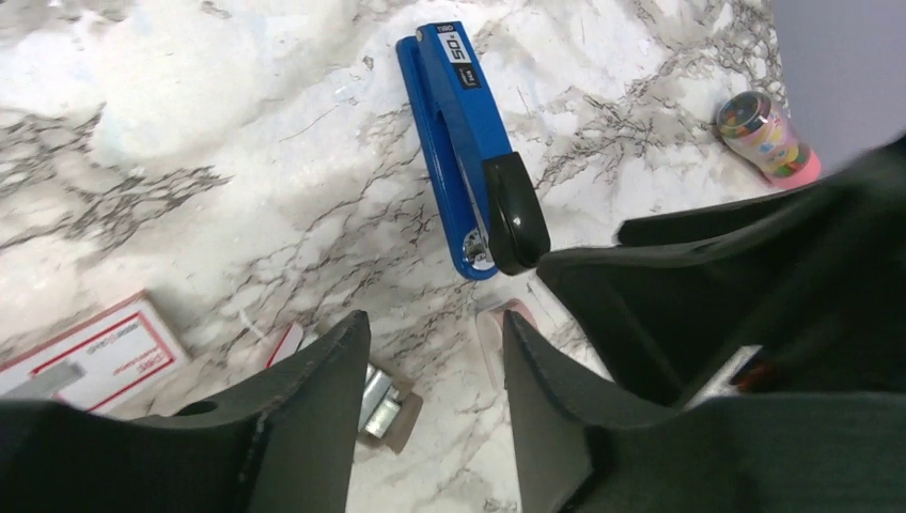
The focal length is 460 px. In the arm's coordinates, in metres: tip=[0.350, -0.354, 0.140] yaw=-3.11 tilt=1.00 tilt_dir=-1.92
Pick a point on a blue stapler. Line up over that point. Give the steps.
Blue stapler: pixel (495, 229)
Going straight down, the gripper lands at: (330, 300)
Error right in the picture ≈ 0.074 m
Error up in the picture ≈ 0.038 m
Picture right, in the arm's axes = (cos(yaw), sin(yaw)) = (cos(-3.11), sin(-3.11)) = (-1.000, -0.032)
Picture up, in the arm's axes = (-sin(yaw), cos(yaw)) = (0.032, -1.000)
Move = error right · picture right + error up · picture up = 0.074 · (-1.000, -0.032) + 0.038 · (0.032, -1.000) = (-0.073, -0.040) m
New position = tip + move = (0.350, -0.354) + (-0.073, -0.040) = (0.277, -0.394) m
Length of the move = √((-0.073)² + (-0.040)²) = 0.083 m
Lined up to begin with (within 0.02 m)? 0.083 ≥ 0.02, so no
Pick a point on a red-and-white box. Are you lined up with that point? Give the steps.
Red-and-white box: pixel (111, 355)
Going straight down, the gripper lands at: (330, 300)
Error right in the picture ≈ -0.098 m
Error up in the picture ≈ -0.020 m
Picture right, in the arm's axes = (cos(yaw), sin(yaw)) = (cos(-3.11), sin(-3.11)) = (-1.000, -0.032)
Picture up, in the arm's axes = (-sin(yaw), cos(yaw)) = (0.032, -1.000)
Move = error right · picture right + error up · picture up = -0.098 · (-1.000, -0.032) + (-0.020) · (0.032, -1.000) = (0.097, 0.023) m
New position = tip + move = (0.350, -0.354) + (0.097, 0.023) = (0.447, -0.331) m
Length of the move = √(0.097² + 0.023²) = 0.100 m
Lined up (within 0.02 m)? 0.100 ≥ 0.02, so no
